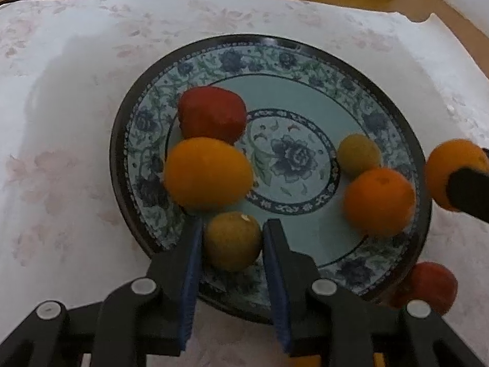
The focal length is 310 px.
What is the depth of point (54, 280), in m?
0.115
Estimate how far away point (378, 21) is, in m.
0.295
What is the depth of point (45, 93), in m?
0.174
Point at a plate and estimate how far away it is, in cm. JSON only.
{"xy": [345, 82], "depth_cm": 20.2}
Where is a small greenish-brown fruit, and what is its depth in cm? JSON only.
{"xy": [232, 240], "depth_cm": 11.1}
